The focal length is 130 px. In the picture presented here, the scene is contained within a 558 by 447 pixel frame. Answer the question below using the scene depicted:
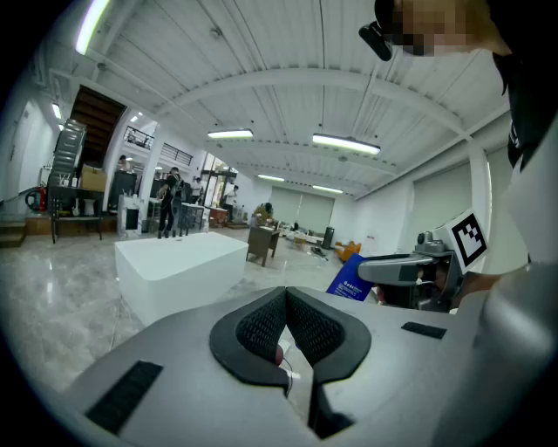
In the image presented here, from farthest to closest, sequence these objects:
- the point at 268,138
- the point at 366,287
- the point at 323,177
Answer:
the point at 323,177 → the point at 268,138 → the point at 366,287

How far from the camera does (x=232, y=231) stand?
4.824m

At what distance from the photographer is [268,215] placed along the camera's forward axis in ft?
10.891

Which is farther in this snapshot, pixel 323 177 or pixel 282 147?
pixel 323 177

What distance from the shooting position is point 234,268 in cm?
164.5

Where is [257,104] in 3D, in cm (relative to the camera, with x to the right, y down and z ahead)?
(-43.6, -204.4, 182.6)

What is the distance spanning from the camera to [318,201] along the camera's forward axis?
16.574 ft

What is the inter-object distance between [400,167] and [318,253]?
3700mm

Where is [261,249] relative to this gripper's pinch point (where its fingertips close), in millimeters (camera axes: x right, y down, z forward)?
(-416, 487, 2436)

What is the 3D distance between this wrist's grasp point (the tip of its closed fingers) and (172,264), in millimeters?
1146

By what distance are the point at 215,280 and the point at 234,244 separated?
602 millimetres

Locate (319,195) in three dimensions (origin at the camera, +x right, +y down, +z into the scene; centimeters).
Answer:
(145.0, -105.5, 504.3)

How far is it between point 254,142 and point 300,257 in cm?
350.2

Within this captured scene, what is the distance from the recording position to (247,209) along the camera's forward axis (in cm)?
547.0

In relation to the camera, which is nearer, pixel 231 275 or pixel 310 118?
pixel 231 275

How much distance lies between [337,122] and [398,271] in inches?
103.21

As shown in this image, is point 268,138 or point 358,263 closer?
point 358,263

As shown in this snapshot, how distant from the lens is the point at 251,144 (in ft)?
10.640

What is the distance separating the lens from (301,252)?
4377 mm

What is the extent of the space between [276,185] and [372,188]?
11.749 ft

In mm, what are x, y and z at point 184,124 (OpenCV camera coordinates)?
(-2633, -2613, 2563)

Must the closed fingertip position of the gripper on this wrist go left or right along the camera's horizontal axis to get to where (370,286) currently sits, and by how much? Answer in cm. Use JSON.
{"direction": "right", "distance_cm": 11.9}

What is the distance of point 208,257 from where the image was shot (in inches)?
45.94

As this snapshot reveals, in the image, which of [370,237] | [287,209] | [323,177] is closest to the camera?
[370,237]

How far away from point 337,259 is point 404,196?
3.078 metres

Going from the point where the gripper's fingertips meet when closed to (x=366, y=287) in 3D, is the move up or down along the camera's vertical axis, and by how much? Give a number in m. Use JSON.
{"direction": "down", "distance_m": 0.043}

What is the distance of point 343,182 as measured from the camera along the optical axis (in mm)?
4479
